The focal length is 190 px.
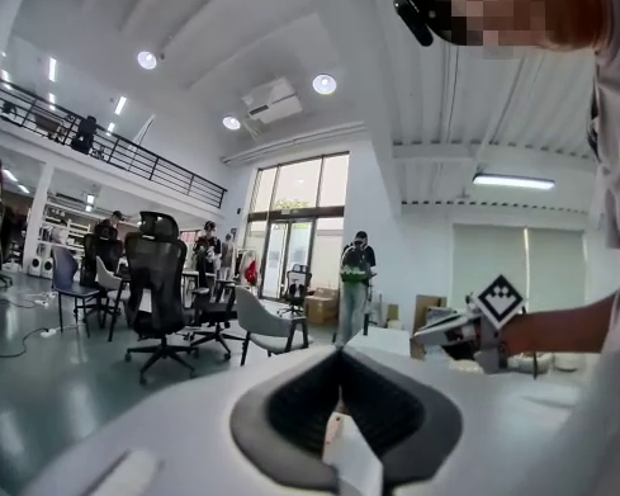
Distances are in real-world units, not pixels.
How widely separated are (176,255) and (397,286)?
12.348ft

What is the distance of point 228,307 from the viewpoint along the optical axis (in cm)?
180.5

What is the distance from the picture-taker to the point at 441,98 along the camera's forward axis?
1256mm

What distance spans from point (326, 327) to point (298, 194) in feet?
13.025

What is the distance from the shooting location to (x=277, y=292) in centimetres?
547.1

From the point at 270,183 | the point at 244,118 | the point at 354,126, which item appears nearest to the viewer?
the point at 354,126

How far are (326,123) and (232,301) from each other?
5.077m

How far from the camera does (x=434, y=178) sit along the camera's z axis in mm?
2621

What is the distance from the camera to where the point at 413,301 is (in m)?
3.454

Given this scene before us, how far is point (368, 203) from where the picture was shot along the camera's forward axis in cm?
427.3

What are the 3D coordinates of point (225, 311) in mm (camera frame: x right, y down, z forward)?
(-863, 629, 1816)

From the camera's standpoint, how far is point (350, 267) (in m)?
2.258

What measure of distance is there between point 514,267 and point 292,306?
15.905 ft

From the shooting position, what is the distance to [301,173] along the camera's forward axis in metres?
5.825

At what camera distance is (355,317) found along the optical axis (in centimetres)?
227.7

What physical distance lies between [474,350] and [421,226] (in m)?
4.072

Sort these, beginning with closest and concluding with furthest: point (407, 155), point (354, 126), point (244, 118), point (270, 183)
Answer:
point (407, 155)
point (354, 126)
point (244, 118)
point (270, 183)

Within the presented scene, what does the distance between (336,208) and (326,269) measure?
161.5 cm

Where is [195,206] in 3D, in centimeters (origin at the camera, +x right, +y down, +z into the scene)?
(-365.9, -132.5, 568.4)

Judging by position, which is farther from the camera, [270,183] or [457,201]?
[270,183]

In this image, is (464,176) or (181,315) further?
(464,176)

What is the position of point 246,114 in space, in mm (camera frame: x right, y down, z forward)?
(-2073, -4127, 5214)

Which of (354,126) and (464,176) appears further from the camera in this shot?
(354,126)
